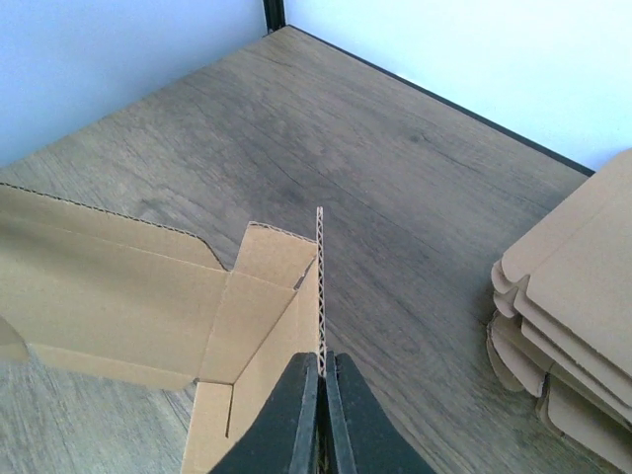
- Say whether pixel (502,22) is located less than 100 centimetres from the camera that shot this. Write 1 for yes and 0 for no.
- 1
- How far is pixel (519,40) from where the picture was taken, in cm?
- roughly 47.1 centimetres
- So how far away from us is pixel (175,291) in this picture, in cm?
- roughly 17.6 centimetres
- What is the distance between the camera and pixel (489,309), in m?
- roughly 0.381 metres
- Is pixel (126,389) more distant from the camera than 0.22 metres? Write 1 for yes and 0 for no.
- 1
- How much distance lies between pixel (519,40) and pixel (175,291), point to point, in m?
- roughly 0.509 metres
